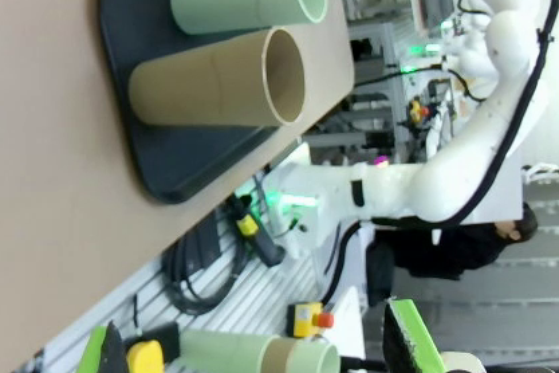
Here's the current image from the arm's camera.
Quick check: width of the tan cup at pixel 245,79? Answer: 7.2 cm
What's the depth to the tan cup at pixel 245,79? Answer: 39.2 cm
I need the length of the tan cup at pixel 245,79. Answer: 16.7 cm
